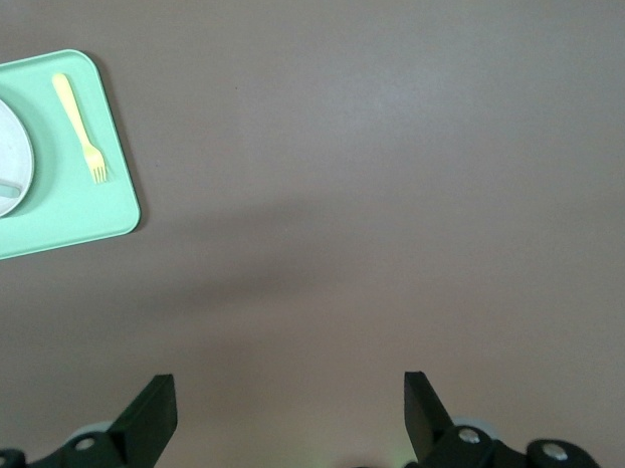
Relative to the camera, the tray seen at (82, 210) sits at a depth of 58.6 cm.
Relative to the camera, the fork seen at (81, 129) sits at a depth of 56.0 cm.
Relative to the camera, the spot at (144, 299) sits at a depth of 61.9 cm.
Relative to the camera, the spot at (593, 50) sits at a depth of 52.3 cm.
